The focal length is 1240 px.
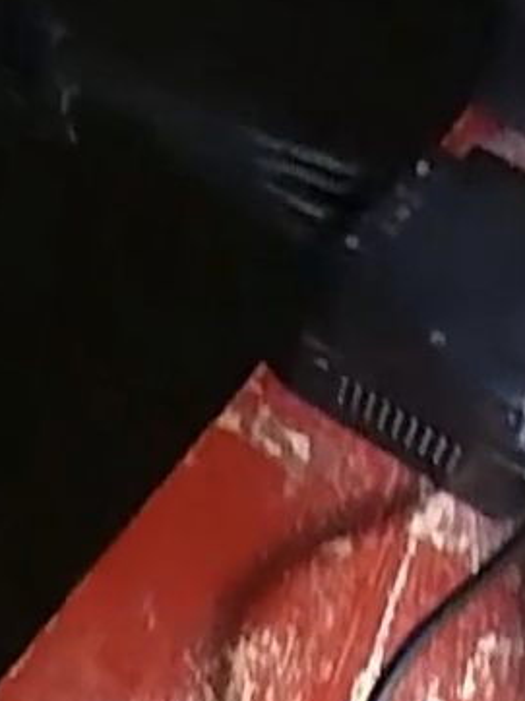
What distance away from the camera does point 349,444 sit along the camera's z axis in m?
0.358

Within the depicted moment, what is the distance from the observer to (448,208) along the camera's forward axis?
0.344 m

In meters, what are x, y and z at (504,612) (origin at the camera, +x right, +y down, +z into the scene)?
(0.064, 0.070, 0.326)

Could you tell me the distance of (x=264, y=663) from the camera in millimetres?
311

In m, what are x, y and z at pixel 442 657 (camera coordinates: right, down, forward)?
(0.047, 0.080, 0.317)

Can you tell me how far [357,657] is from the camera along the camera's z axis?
12.46 inches

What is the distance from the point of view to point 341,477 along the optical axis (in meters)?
0.348

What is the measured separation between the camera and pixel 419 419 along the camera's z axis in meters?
0.332

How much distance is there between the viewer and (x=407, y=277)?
333 millimetres

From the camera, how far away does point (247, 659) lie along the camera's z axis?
31.1cm

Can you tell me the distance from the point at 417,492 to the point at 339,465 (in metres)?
0.023

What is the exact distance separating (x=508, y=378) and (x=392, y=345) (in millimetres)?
34

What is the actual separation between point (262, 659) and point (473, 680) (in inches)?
2.15

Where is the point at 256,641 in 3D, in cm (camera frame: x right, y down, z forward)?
(-0.1, 7.5, 31.4)

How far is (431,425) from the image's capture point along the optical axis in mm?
330
